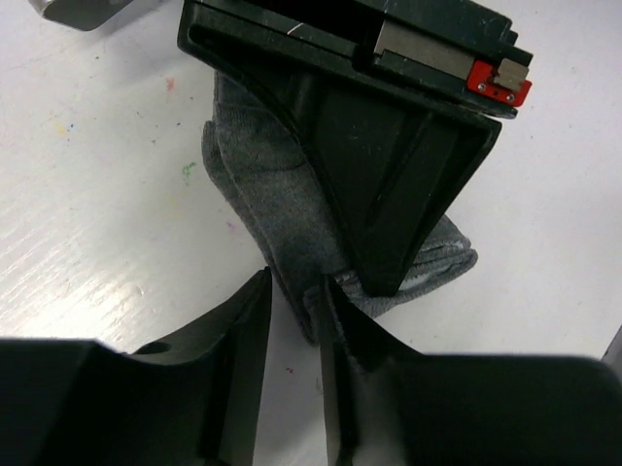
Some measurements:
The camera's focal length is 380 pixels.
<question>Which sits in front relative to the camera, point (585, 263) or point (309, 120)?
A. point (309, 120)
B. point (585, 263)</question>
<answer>A</answer>
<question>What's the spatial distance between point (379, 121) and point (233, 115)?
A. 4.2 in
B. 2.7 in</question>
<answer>B</answer>
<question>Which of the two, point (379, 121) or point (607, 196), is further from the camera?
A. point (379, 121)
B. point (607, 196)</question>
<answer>B</answer>
